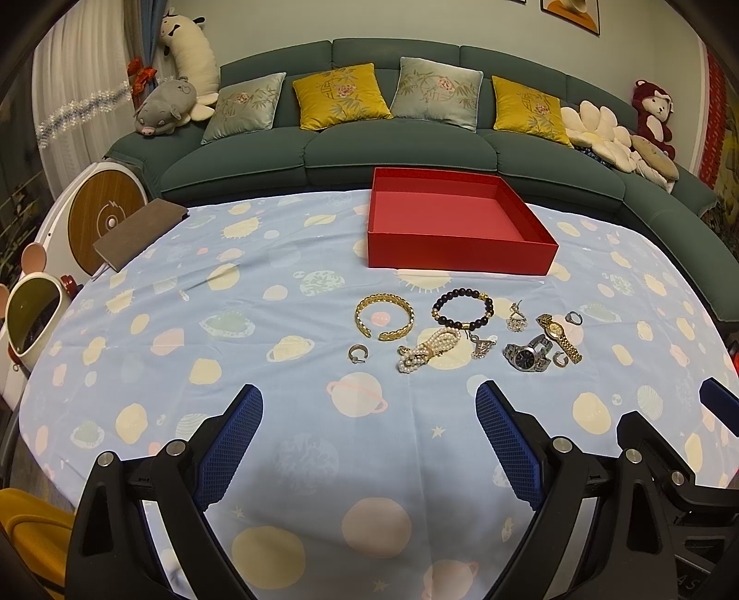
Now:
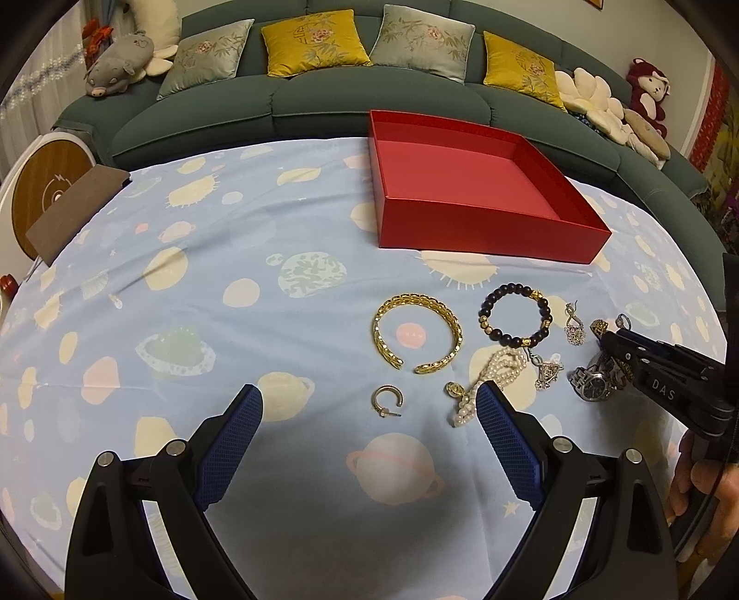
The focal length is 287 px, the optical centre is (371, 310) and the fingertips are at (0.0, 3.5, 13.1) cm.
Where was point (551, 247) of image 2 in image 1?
[505, 263]
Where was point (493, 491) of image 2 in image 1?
[426, 418]
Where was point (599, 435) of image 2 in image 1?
[527, 393]
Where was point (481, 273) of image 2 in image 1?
[438, 281]
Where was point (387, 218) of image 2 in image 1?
[371, 247]
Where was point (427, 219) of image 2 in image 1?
[397, 246]
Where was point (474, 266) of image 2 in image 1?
[433, 277]
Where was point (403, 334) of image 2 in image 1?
[375, 317]
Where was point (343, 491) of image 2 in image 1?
[321, 405]
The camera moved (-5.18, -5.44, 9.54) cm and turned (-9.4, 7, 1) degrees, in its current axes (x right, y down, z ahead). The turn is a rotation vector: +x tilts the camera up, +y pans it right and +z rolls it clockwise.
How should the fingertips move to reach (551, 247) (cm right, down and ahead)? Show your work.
Same point in image 1: (505, 263)
Lens distortion: too large to triangulate
Depth ≈ 22.4 cm
Right of the camera ≈ 16.8 cm
Down from the camera ≈ -5.9 cm
Offset = (right, down, depth) − fingertips = (16.8, -5.9, 22.4) − (0.0, 3.5, 13.1) = (16.8, -9.4, 9.3) cm
Between the fingers? no
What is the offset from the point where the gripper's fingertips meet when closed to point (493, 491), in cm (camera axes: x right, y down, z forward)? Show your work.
Same point in image 1: (426, 418)
Lens distortion: too large to triangulate
Depth ≈ 12.8 cm
Right of the camera ≈ 7.0 cm
Down from the camera ≈ 10.3 cm
Offset = (right, down, depth) − fingertips = (7.0, 10.3, 12.8) − (0.0, 3.5, 13.1) = (7.0, 6.8, -0.3) cm
Between the fingers? no
